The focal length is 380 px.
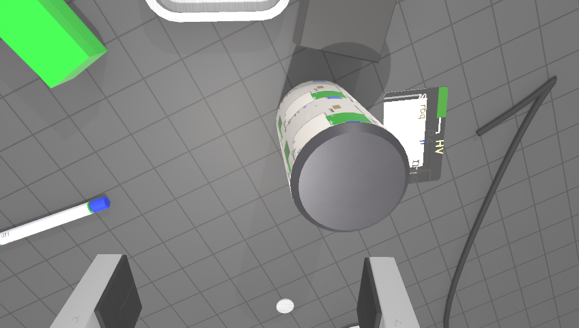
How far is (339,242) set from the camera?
0.366m

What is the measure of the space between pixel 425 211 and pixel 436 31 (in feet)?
0.533

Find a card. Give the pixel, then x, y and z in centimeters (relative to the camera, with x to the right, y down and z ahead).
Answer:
[418, 128], at (11.1, -3.0, 32.7)

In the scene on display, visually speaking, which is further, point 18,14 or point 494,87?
point 494,87

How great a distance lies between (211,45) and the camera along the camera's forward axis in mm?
285

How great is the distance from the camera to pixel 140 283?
1.188 feet

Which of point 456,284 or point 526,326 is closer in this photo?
point 456,284

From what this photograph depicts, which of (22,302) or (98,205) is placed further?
(22,302)

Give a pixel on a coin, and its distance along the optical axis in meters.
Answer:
(285,305), 0.387 meters

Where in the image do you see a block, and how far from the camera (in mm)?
(344, 26), 251 mm

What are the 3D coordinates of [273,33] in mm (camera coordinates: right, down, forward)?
(-12, -97, 286)

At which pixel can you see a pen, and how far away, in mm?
[54, 220], 317 mm

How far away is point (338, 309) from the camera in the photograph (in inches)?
15.70

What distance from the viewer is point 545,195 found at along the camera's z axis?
368 mm

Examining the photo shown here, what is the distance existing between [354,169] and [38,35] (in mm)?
212

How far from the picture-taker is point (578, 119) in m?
0.339

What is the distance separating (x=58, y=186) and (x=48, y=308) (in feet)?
0.435

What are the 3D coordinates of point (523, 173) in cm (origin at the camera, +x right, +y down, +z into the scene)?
(21.8, 0.9, 35.6)

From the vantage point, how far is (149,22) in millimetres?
274

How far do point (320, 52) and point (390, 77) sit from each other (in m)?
0.061

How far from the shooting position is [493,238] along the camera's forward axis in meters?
0.382

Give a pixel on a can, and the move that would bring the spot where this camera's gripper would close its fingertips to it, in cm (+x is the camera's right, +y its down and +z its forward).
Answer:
[339,158], offset (3.6, -3.2, 10.3)
